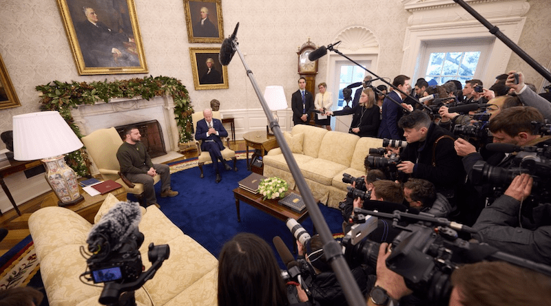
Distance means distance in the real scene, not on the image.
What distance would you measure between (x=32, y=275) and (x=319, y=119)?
5.16 metres

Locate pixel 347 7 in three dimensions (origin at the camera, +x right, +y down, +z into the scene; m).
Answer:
(1.76, -3.54, 5.61)

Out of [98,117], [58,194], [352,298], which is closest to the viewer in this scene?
[352,298]

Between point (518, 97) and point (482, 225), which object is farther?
point (518, 97)

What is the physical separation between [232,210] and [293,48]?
4776mm

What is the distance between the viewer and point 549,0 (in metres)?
3.83

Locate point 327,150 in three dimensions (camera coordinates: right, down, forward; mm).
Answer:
(916, -49, 4055)

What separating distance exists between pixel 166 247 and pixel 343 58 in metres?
6.36

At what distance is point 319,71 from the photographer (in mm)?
6312

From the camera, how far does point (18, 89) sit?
3.78m

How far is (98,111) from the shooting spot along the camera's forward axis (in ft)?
15.3

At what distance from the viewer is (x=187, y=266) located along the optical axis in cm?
190

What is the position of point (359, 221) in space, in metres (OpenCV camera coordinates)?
(0.35, 0.28, 0.95)

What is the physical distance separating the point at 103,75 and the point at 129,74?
1.57 feet

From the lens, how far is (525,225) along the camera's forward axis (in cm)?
132

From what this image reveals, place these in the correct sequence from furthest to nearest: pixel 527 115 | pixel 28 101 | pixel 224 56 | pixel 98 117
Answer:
pixel 98 117
pixel 28 101
pixel 527 115
pixel 224 56

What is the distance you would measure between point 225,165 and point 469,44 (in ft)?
18.4

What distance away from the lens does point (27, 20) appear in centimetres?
379

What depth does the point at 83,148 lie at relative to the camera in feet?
14.2

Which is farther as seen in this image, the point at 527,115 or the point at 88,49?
the point at 88,49

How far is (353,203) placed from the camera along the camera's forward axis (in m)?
2.02

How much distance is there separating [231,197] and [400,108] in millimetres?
3003

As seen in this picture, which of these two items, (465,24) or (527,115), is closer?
(527,115)
